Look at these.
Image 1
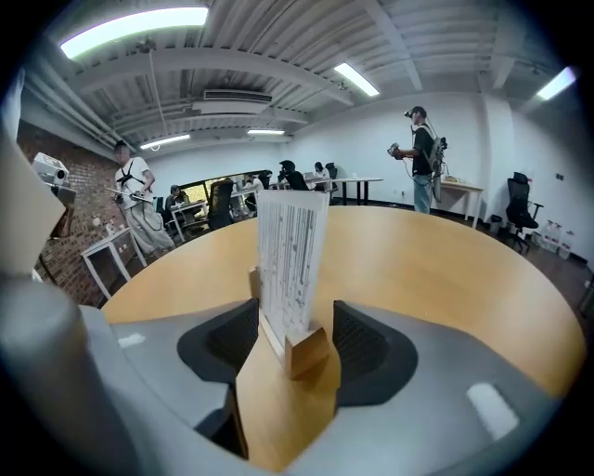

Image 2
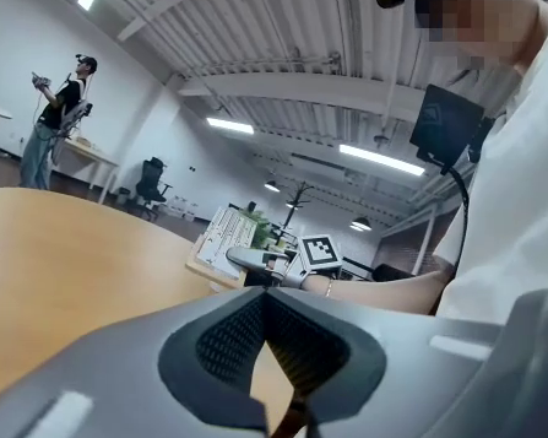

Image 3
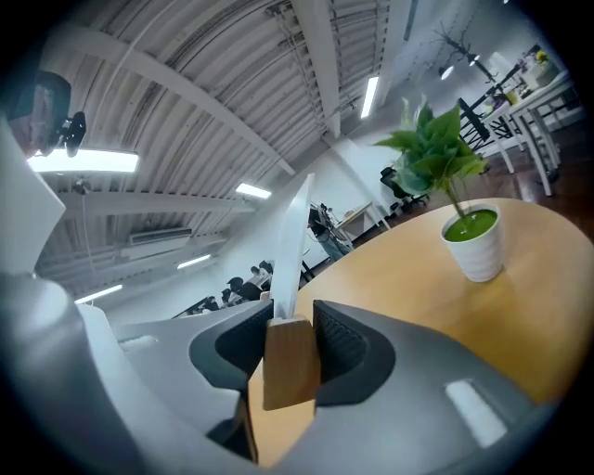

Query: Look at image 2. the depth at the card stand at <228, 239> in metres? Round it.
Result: The depth is 0.3 metres.
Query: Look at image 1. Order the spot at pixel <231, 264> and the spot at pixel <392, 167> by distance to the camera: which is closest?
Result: The spot at pixel <231, 264> is the nearer one.
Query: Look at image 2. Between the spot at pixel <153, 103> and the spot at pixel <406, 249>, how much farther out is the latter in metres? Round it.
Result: Roughly 0.6 metres.
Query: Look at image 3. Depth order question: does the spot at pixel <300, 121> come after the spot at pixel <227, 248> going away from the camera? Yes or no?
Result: No.
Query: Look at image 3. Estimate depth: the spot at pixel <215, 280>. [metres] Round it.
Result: Its depth is about 5.0 metres.
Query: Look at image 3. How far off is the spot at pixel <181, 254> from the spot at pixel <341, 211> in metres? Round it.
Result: Best guess: 5.0 metres.
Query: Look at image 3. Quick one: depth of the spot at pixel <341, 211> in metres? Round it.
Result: Around 3.8 metres.
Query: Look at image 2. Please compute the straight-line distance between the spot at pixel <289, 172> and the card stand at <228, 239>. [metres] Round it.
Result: Approximately 4.8 metres.
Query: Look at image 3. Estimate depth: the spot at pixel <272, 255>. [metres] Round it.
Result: 4.5 metres.
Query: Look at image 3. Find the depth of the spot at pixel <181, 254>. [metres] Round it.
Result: The depth is 3.7 metres.
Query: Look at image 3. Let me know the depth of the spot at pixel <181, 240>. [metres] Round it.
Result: Depth: 2.8 metres.
